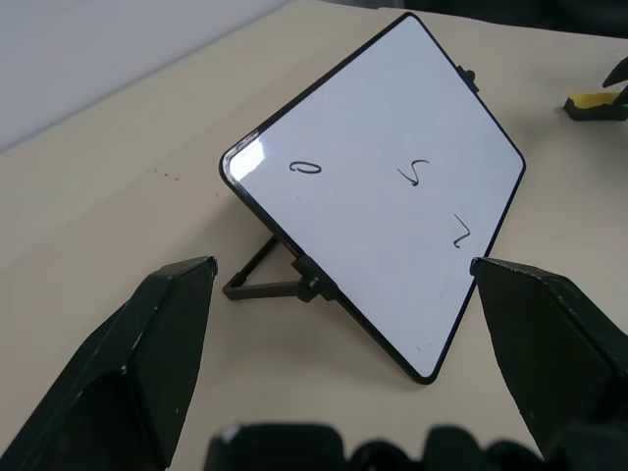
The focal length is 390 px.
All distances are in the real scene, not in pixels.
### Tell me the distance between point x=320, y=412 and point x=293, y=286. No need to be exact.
9 centimetres

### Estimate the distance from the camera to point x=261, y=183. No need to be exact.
22 centimetres

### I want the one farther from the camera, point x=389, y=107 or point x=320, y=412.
point x=389, y=107

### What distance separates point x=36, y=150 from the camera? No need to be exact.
46 centimetres

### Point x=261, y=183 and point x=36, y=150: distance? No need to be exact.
39 centimetres

